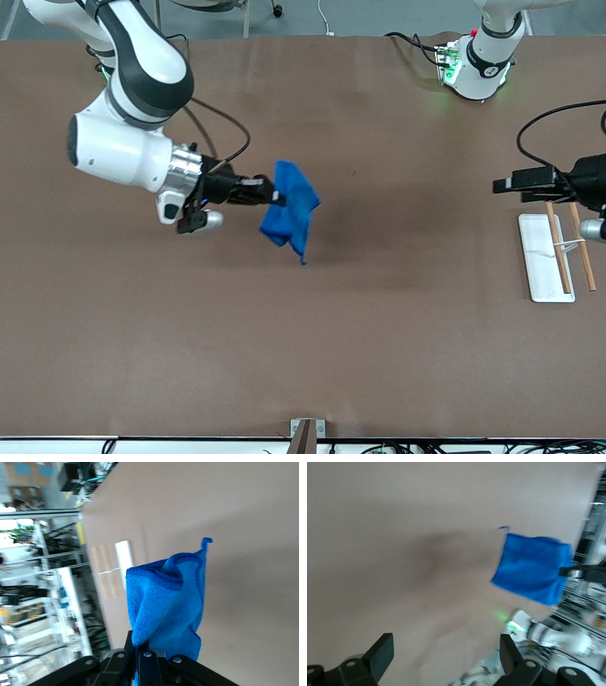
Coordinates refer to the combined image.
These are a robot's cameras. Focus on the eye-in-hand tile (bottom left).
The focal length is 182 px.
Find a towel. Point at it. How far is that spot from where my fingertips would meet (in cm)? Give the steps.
Where the fingertips would meet: pixel (138, 640), depth ~ 16.4 cm
Towel: pixel (168, 602), depth ~ 13.4 cm
Ahead = object depth - fingertip depth = 13.4 - 16.4 = -3.0 cm
Right of the fingertips ~ 2.4 cm
Down from the fingertips ~ -3.9 cm
Distance = sqrt(ahead**2 + right**2 + down**2) = sqrt((-3.0)**2 + 2.4**2 + (-3.9)**2) = 5.5 cm
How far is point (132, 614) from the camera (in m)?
0.154
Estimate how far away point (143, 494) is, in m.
0.639
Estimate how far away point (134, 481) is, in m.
0.662
